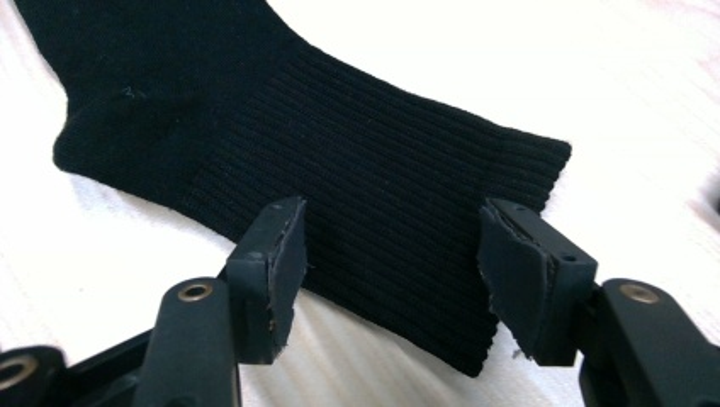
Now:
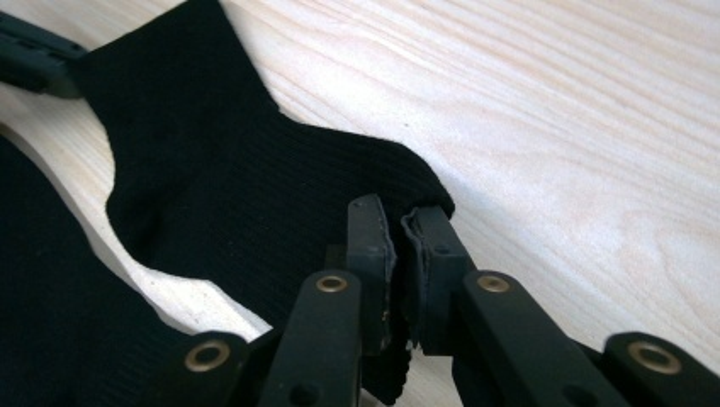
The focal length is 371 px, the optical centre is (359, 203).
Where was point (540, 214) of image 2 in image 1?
[676, 48]
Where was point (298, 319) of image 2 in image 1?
on the gripper
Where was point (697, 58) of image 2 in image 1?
out of view
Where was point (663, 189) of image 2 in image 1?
out of view
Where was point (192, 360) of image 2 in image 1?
on the gripper
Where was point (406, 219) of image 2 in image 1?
on the gripper
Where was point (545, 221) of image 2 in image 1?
[681, 55]
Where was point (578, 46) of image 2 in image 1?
out of view
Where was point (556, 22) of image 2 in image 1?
out of view
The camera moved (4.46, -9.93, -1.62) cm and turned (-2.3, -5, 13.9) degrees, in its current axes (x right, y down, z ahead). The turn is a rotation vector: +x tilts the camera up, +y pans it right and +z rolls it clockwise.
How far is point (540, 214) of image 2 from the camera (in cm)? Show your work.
Match in image 1: (676, 48)
Lens distortion: small
Without the rotation = (676, 48) rotated by (2.3, 5, -13.9) degrees = (690, -67)
Parallax in y = -67 - 214 = -281 px
Pixels from centre = -67 - 203 = -270 px
Depth = (focal length * move down - pixels from centre * move ahead) / parallax = (371 * (-9.93) - (-270) * (-1.62)) / (-281) = (-3684.03 - 437.4) / (-281) = -4121.43 / (-281) = 14.7 cm
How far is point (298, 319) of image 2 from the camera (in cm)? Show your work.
Match in image 1: it moves with the camera, so can't triangulate
Estimated depth: about 6.2 cm
